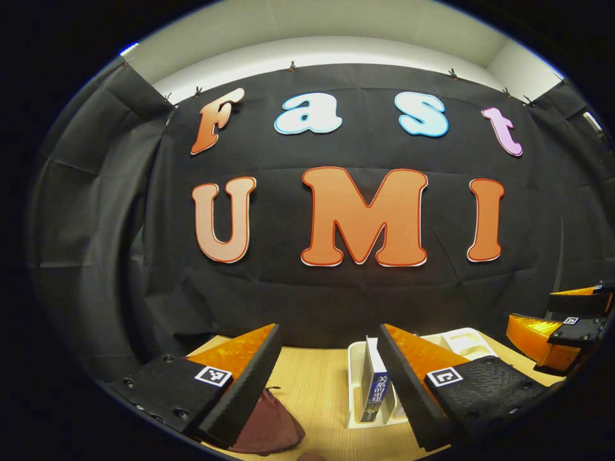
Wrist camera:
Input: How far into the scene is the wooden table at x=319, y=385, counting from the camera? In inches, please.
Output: Approximately 17.0 inches
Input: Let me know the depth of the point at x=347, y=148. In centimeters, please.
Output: Approximately 56.8 centimeters
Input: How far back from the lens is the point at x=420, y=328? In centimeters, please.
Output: Approximately 54.6 centimeters
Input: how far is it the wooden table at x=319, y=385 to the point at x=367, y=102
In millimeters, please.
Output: Approximately 1027 millimeters
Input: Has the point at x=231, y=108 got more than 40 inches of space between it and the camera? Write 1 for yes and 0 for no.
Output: 0
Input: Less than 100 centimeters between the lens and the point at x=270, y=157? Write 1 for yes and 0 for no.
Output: 1
